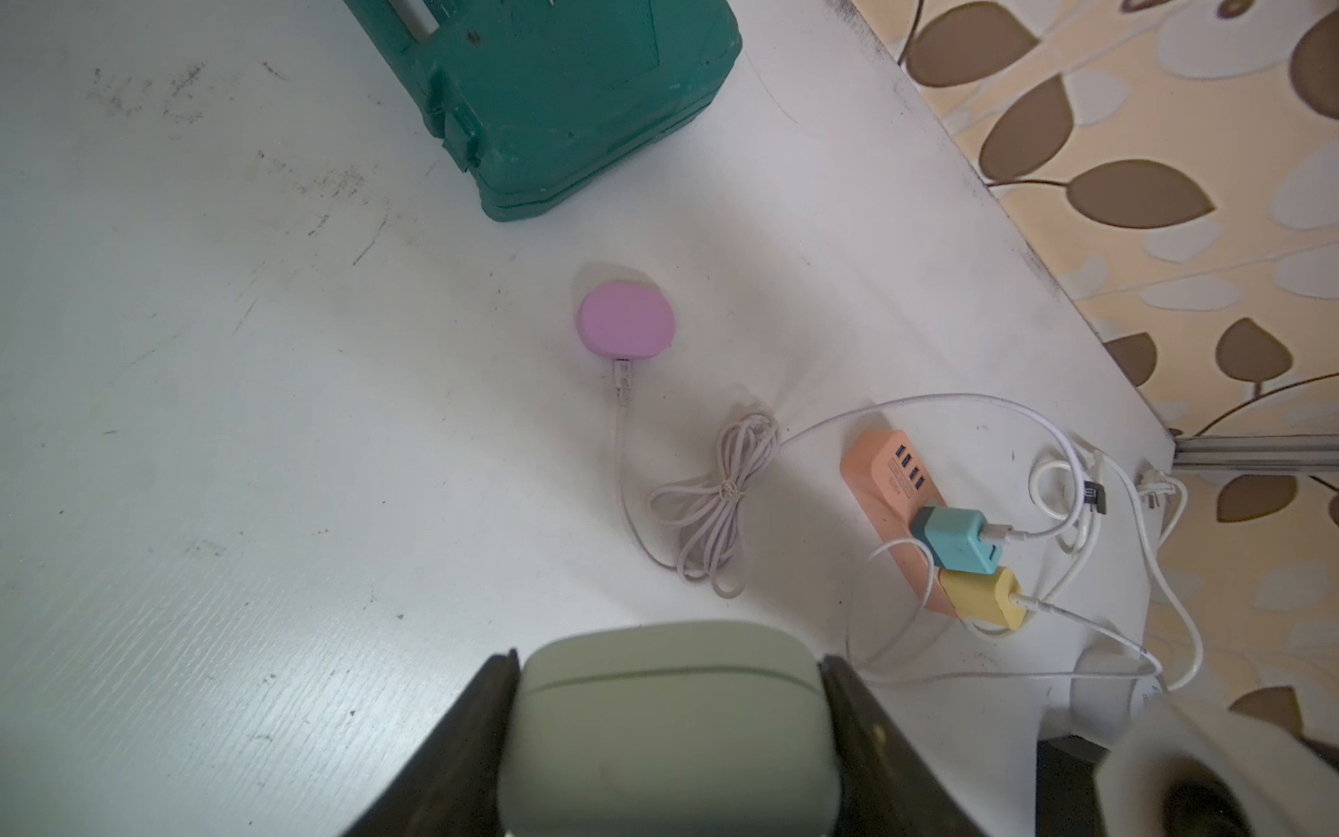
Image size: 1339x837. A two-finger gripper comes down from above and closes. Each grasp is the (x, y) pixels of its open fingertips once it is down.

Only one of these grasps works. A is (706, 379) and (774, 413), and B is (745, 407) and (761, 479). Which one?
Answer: B

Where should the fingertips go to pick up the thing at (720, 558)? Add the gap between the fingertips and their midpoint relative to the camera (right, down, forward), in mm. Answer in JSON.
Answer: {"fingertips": [[706, 465], [754, 512]], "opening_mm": 49, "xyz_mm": [44, 47, 321]}

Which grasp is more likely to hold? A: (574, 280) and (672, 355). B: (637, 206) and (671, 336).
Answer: A

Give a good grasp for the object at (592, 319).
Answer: [[604, 273], [635, 381]]

